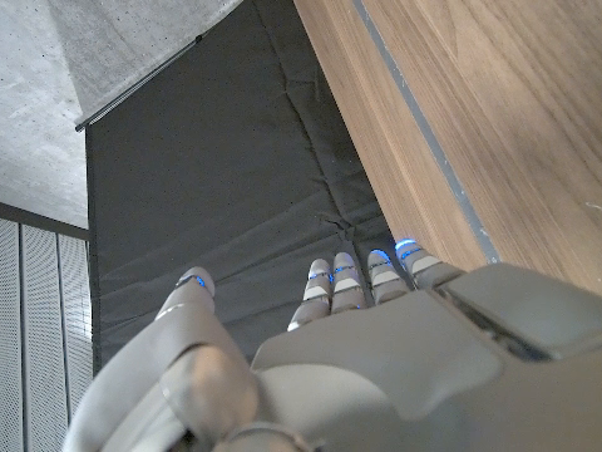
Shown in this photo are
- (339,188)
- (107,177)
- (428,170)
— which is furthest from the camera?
(107,177)

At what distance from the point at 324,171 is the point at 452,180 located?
0.43 meters

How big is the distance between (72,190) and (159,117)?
0.84 meters

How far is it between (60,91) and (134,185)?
1.431ft

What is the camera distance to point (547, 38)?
14.7 centimetres

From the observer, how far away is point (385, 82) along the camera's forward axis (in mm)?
336

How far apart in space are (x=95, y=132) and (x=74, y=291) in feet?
3.27

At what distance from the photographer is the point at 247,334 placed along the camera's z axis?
65.2cm

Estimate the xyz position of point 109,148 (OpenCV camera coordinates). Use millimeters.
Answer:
(-688, -254, 940)

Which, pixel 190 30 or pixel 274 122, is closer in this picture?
pixel 274 122

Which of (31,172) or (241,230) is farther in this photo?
(31,172)

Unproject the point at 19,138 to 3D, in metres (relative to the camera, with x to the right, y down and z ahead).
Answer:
(-1.102, -0.314, 0.987)

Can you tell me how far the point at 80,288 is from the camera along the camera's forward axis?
59.59 inches

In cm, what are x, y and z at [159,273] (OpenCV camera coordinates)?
(-40.2, 12.3, 74.3)

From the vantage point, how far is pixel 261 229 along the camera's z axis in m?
0.69

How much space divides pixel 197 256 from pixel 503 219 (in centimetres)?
66.9

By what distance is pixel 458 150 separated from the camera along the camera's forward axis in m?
0.24

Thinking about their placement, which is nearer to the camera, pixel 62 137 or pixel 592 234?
pixel 592 234

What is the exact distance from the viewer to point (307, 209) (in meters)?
0.67

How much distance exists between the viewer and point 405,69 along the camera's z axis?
0.926ft

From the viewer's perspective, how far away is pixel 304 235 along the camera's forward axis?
0.66m

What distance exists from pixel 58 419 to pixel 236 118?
5.090 feet

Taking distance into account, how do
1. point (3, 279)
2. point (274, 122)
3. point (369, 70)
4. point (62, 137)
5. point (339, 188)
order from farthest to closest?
1. point (3, 279)
2. point (62, 137)
3. point (274, 122)
4. point (339, 188)
5. point (369, 70)
